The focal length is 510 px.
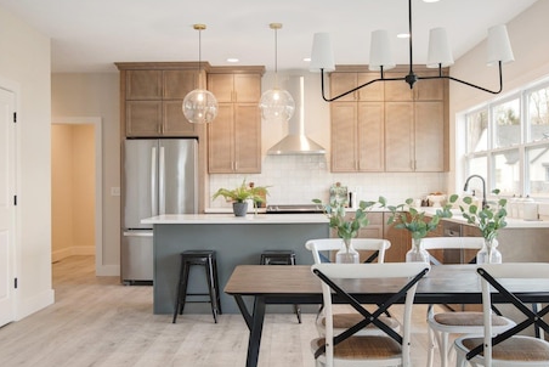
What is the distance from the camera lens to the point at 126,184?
6.33m

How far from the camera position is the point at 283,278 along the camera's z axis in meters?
2.52

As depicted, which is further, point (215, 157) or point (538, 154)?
point (215, 157)

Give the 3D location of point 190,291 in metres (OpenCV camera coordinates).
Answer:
(-0.80, 1.02, 4.88)

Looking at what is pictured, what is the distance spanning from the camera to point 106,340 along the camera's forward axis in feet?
13.1

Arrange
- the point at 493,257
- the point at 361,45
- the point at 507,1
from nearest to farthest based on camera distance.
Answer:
1. the point at 493,257
2. the point at 507,1
3. the point at 361,45

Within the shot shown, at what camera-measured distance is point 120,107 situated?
21.3ft

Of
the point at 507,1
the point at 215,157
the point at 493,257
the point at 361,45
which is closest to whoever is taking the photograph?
the point at 493,257

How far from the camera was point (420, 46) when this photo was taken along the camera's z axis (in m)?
5.77

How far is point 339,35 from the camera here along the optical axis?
5325 mm

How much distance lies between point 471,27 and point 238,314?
3.57 metres

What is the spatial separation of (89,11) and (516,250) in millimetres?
4115

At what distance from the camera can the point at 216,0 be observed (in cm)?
435

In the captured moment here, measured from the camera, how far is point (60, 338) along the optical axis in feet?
13.4

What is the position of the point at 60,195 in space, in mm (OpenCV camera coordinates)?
(-3656, 199, 8823)

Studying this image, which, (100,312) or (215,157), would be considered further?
(215,157)

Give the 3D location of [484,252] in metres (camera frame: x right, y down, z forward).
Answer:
(1.06, 0.35, 2.59)

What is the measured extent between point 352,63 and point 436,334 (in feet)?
14.3

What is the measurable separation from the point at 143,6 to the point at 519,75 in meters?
3.37

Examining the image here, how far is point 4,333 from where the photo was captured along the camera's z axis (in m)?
4.24

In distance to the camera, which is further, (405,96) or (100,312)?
(405,96)

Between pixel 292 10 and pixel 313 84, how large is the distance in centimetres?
235

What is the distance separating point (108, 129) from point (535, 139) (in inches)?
202
